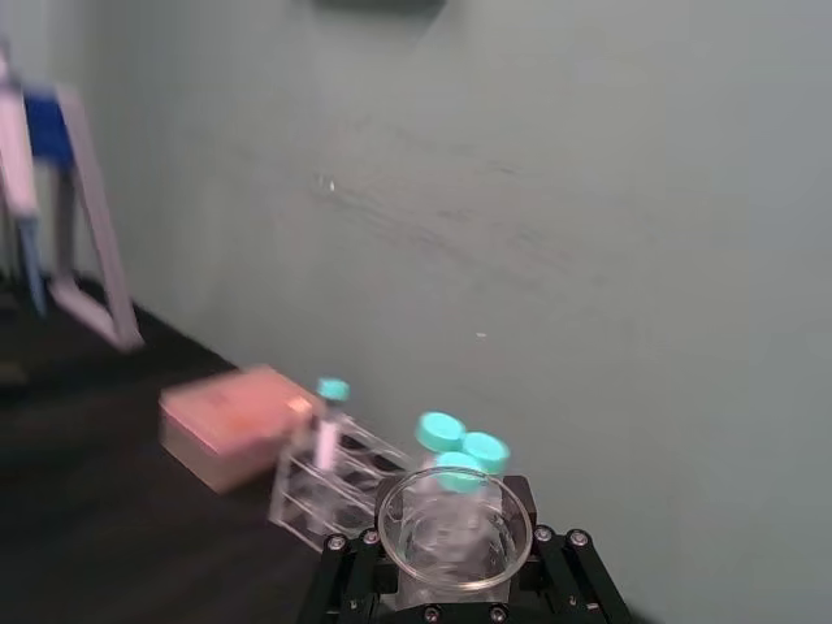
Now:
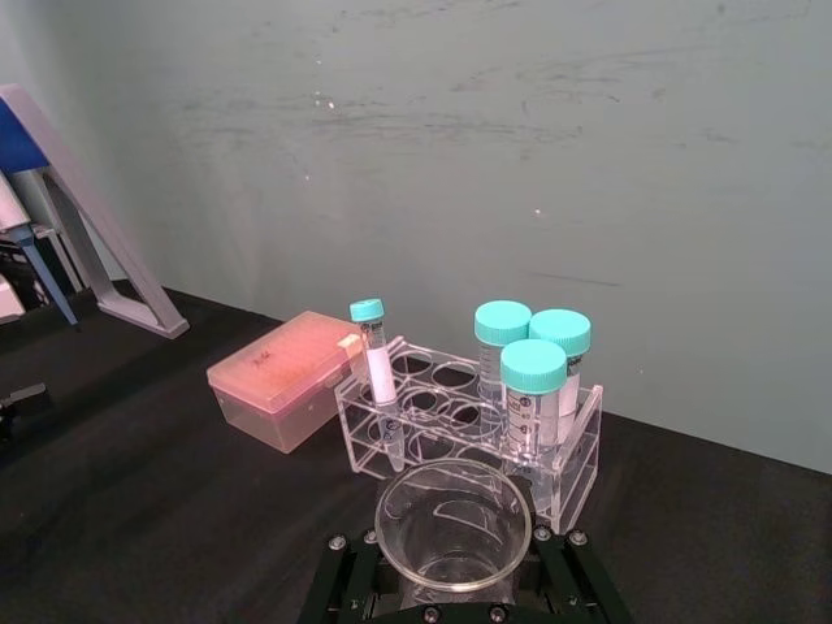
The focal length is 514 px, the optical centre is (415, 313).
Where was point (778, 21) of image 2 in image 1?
[689, 259]
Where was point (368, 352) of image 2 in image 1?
[322, 424]
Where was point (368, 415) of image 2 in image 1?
[308, 477]
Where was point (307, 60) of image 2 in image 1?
[324, 144]
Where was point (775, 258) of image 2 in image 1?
[653, 432]
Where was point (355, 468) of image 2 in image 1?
[277, 520]
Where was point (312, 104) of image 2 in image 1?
[315, 179]
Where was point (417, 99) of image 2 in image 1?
[409, 210]
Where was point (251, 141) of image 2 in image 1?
[247, 187]
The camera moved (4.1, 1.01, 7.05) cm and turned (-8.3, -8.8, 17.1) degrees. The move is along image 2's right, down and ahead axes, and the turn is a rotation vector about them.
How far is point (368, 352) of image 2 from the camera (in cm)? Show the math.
Match in image 1: (322, 424)
Lens distortion: small
Without the rotation = (322, 424) rotated by (8.3, 8.8, -17.1) degrees = (427, 358)
Disparity in x = 427 - 368 = 59 px
Pixels from centre = 427 - 415 = 12 px
Depth = (focal length * move right - pixels from centre * move ahead) / disparity = (514 * 4.1 - 12 * 7.05) / 59 = (2107.4 - 84.6) / 59 = 2022.8 / 59 = 34.3 cm
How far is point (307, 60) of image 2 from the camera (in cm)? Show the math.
Match in image 1: (324, 144)
Lens distortion: small
Without the rotation = (324, 144) rotated by (8.3, 8.8, -17.1) degrees = (342, 87)
Disparity in x = 342 - 307 = 35 px
Pixels from centre = 342 - 415 = -73 px
Depth = (focal length * move right - pixels from centre * move ahead) / disparity = (514 * 4.1 - (-73) * 7.05) / 35 = (2107.4 - (-514.65)) / 35 = 2622.05 / 35 = 74.9 cm
